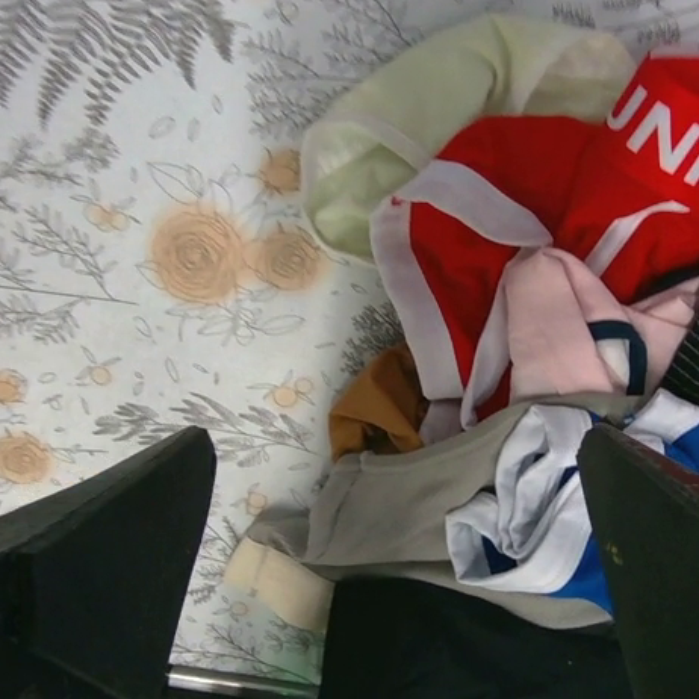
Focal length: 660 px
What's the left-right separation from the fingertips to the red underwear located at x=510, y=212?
right 4.7 centimeters
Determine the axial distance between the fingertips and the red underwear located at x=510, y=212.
13.9 centimeters
